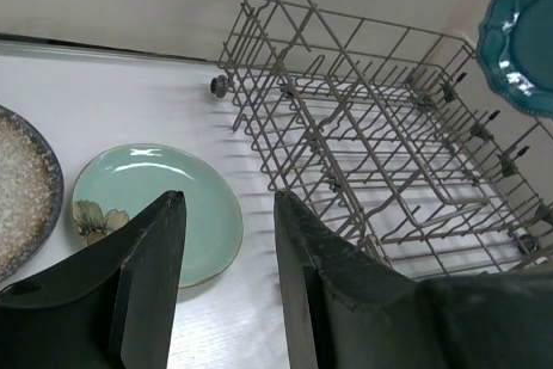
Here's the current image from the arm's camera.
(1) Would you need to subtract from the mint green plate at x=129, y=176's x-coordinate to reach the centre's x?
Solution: No
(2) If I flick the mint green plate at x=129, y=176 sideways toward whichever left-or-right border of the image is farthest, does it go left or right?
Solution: Right
